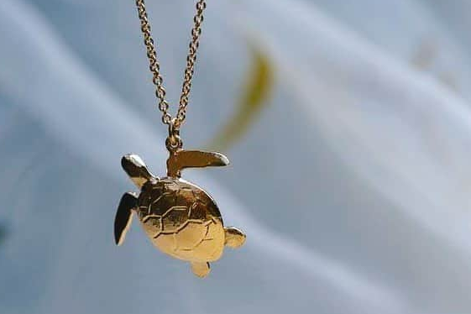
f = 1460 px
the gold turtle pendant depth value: 199 millimetres
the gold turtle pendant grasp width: 19 millimetres
